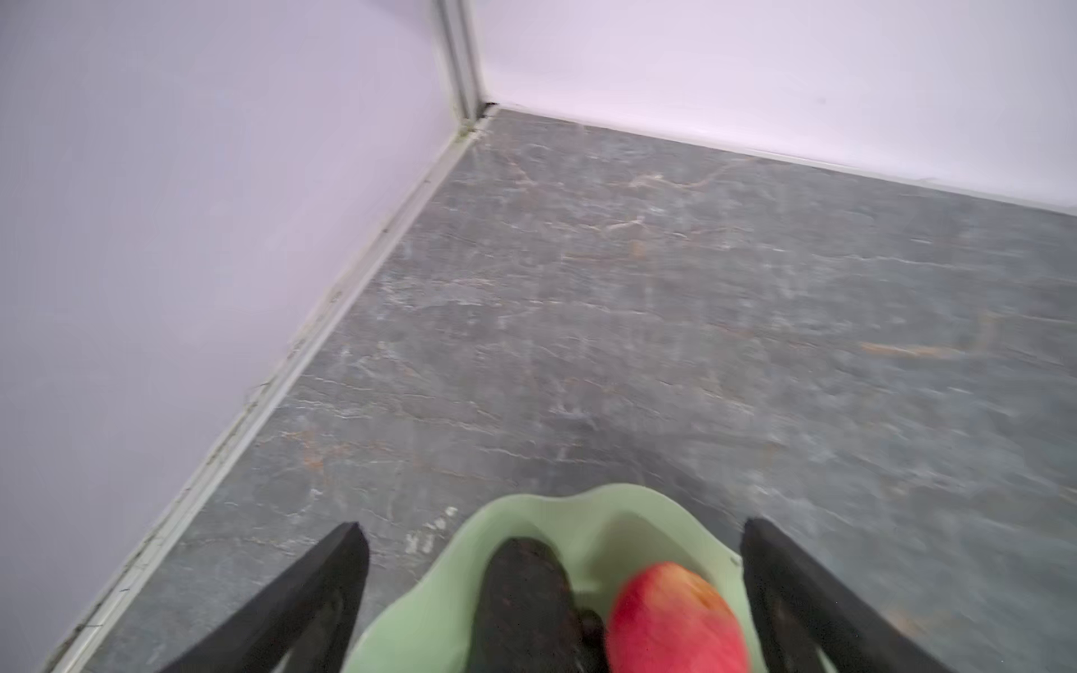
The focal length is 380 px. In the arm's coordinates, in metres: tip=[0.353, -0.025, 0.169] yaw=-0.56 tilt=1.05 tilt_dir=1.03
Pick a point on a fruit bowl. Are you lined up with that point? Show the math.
Fruit bowl: pixel (615, 529)
Going straight down, the gripper lands at: (548, 572)
Error right in the picture ~ 0.035 m
Error up in the picture ~ 0.018 m
Picture right, in the arm's axes = (cos(yaw), sin(yaw)) = (cos(-0.56), sin(-0.56)) = (0.847, -0.531)
Picture up, in the arm's axes = (-sin(yaw), cos(yaw)) = (0.531, 0.847)
Move = error right * picture right + error up * picture up = 0.035 * (0.847, -0.531) + 0.018 * (0.531, 0.847) = (0.039, -0.003) m
Goal = tip + move = (0.353, -0.025) + (0.039, -0.003) = (0.392, -0.028) m
Distance to move = sqrt(0.039**2 + (-0.003)**2) = 0.039 m
Lined up (within 0.02 m)? 0.039 >= 0.02, so no
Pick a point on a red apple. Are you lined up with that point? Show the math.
Red apple: pixel (675, 629)
Going straight down, the gripper lands at: (548, 572)
Error right in the picture ~ 0.047 m
Error up in the picture ~ -0.019 m
Picture right, in the arm's axes = (cos(yaw), sin(yaw)) = (cos(-0.56), sin(-0.56)) = (0.847, -0.531)
Picture up, in the arm's axes = (-sin(yaw), cos(yaw)) = (0.531, 0.847)
Move = error right * picture right + error up * picture up = 0.047 * (0.847, -0.531) + (-0.019) * (0.531, 0.847) = (0.030, -0.041) m
Goal = tip + move = (0.353, -0.025) + (0.030, -0.041) = (0.383, -0.066) m
Distance to move = sqrt(0.030**2 + (-0.041)**2) = 0.051 m
Lined up (within 0.02 m)? 0.051 >= 0.02, so no
